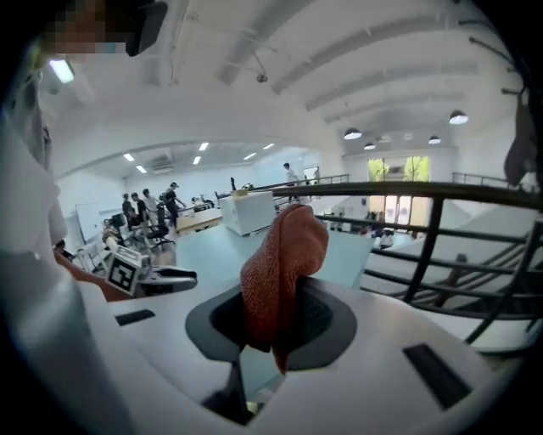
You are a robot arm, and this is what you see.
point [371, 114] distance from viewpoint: 126.4 in.
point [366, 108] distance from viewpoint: 118.7 in.
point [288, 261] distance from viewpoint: 3.4 in.
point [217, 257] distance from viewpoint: 27.4 in.
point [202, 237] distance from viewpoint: 44.9 in.
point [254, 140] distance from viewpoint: 114.9 in.
